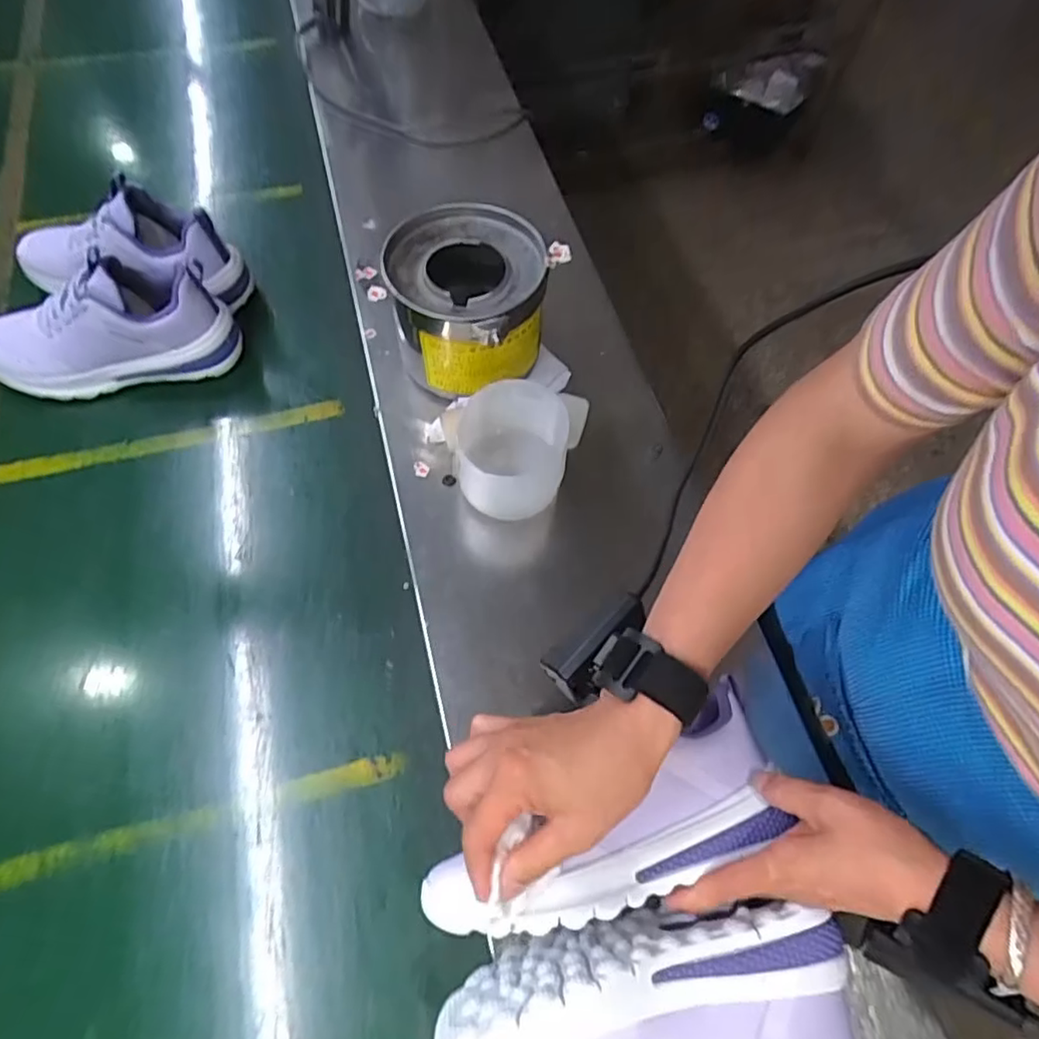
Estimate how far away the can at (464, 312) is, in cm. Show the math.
Edges: (464, 203), (464, 396)
Physical size ≈ 18.1 cm
Size in the image = 396 - 203 = 193 px
Focal length ≈ 620 px
Depth = focal length · physical size / size in the image = 620 · 18.1 / 193 = 58.1 cm
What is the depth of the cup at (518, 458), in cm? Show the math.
Edges: (511, 379), (511, 521)
Physical size ≈ 12.2 cm
Size in the image = 521 - 379 = 142 px
Depth = focal length · physical size / size in the image = 620 · 12.2 / 142 = 53.3 cm
